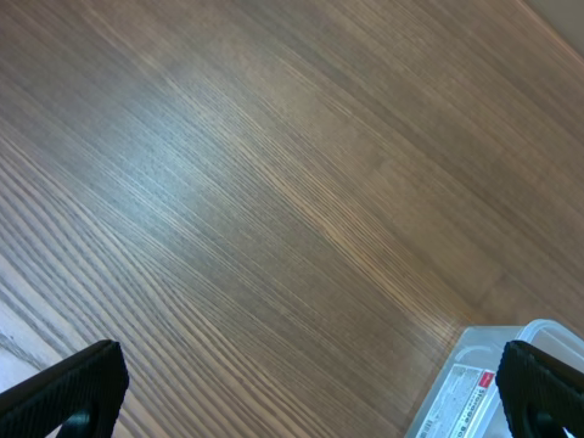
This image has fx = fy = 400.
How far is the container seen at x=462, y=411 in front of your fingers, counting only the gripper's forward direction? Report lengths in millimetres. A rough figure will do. Something like 126 mm.
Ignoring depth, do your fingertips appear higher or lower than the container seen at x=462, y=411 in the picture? In the picture, the fingertips appear higher than the container seen at x=462, y=411.
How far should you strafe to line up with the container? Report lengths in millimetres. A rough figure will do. About 108 mm right, I think.
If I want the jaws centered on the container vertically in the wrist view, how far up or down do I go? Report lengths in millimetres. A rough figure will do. Estimate: 180 mm down.
